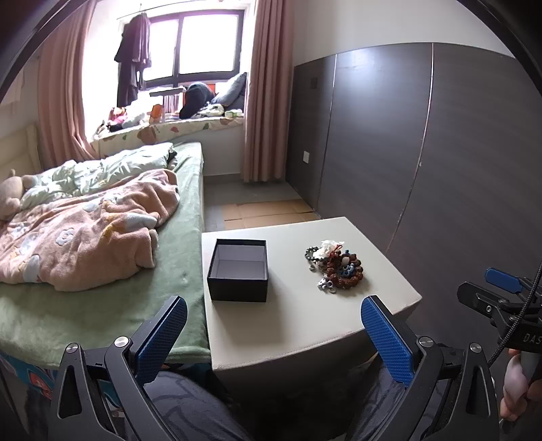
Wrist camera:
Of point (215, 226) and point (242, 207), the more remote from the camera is point (242, 207).
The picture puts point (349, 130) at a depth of 3 ft.
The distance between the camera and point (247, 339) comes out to 1 ft.
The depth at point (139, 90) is 5 ft.
